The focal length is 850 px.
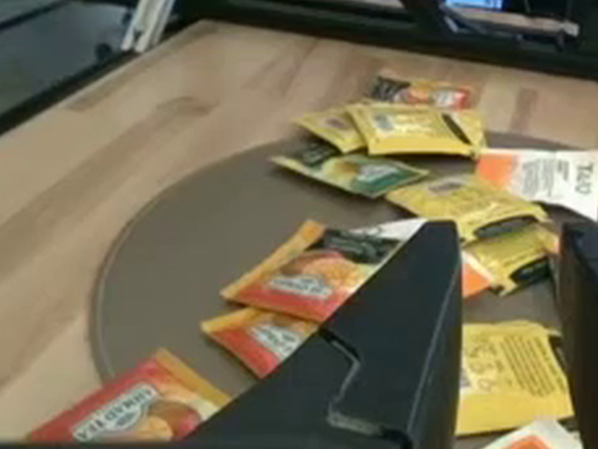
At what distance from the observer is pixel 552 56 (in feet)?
2.331

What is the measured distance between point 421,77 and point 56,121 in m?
0.282

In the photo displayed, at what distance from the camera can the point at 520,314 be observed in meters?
0.395

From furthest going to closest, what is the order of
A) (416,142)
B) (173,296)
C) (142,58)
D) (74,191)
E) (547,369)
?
(142,58), (416,142), (74,191), (173,296), (547,369)

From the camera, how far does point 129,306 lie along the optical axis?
1.316ft

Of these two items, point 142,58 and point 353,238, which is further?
point 142,58

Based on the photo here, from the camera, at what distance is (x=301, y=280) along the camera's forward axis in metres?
0.407

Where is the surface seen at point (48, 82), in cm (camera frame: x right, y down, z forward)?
(-19.2, -11.3, 69.6)

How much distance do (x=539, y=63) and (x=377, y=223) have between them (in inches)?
13.08

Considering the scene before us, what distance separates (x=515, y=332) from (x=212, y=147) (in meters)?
0.250

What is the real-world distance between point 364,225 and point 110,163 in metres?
0.164

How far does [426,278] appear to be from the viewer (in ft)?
0.285

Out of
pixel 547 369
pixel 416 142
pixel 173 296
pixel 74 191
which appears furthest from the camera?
pixel 416 142

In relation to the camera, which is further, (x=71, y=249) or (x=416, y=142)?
(x=416, y=142)

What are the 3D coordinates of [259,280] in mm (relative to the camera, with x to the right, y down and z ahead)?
(-16, 25, 411)

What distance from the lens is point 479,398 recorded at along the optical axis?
0.343 metres

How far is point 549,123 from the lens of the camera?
2.018ft

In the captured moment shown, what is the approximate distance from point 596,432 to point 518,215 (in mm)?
370

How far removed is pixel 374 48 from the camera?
2.468 feet

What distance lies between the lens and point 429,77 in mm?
688

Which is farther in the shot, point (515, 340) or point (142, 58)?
point (142, 58)

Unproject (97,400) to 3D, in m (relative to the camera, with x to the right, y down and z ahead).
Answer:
(-0.073, 0.065, 0.344)
